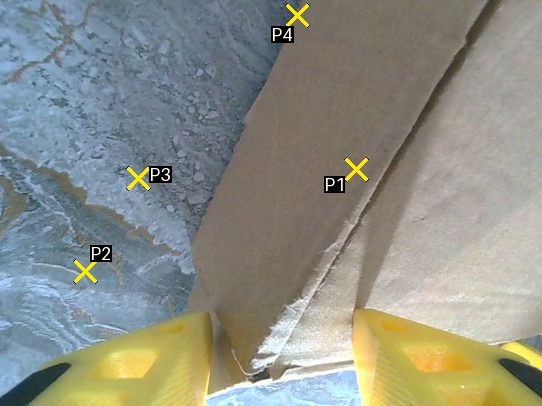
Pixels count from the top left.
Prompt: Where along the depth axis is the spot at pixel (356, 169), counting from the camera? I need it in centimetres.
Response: approx. 7.1 centimeters

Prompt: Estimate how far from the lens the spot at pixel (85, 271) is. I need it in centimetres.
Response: approx. 10.0 centimeters

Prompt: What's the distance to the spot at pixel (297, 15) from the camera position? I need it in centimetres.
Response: approx. 9.4 centimeters

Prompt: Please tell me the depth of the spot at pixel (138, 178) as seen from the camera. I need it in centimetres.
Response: approx. 9.7 centimeters

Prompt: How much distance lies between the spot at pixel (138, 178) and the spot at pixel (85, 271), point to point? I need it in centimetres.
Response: approx. 3.3 centimeters

